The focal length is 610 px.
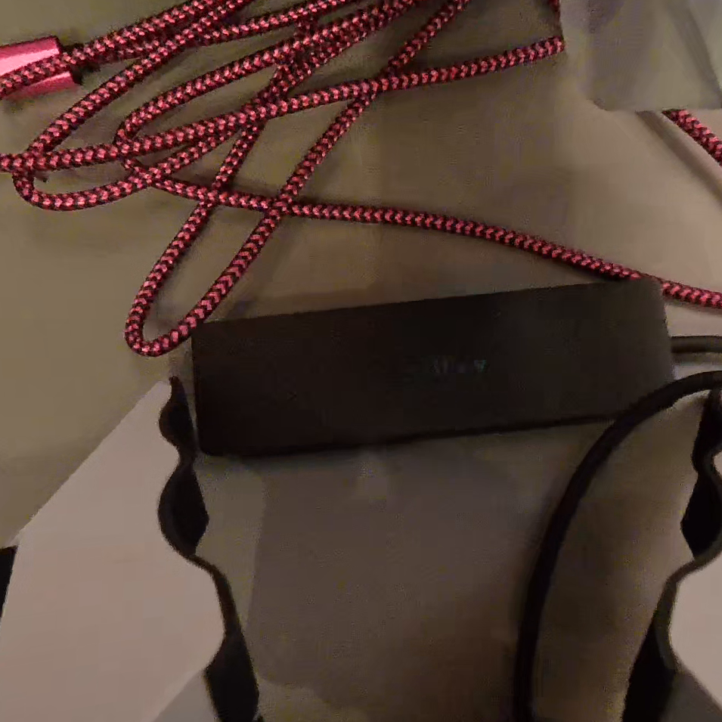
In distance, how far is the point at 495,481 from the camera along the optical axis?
0.456 ft

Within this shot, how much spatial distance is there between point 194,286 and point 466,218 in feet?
0.227

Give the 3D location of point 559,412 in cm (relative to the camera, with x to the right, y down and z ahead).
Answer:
(4.5, 1.2, 13.2)

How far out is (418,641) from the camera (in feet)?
0.436

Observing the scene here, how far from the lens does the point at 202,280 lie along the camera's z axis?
0.160m

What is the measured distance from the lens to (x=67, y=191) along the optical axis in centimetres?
16.9

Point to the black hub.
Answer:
(428,369)

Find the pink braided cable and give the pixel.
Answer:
(314, 212)

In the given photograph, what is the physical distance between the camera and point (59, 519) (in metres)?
0.094

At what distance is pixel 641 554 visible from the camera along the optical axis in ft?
0.427

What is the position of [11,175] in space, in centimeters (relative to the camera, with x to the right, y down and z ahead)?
(-8.5, -4.4, 17.2)

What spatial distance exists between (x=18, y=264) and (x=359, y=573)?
11.3cm

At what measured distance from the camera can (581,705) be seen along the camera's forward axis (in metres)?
0.124

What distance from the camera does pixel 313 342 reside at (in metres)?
0.143
